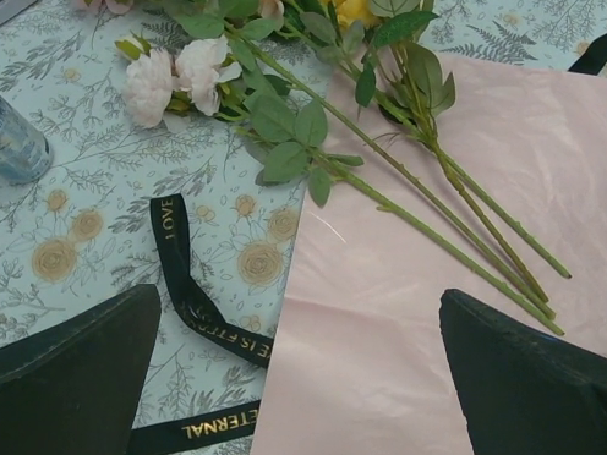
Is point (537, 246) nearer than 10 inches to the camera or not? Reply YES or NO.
NO
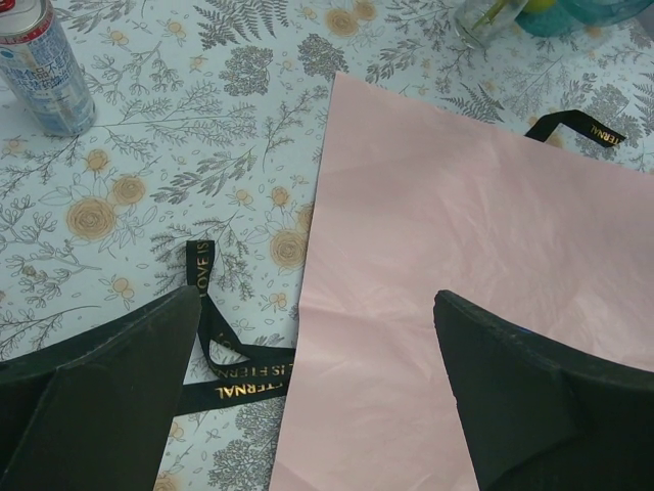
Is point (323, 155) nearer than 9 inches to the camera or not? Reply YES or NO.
NO
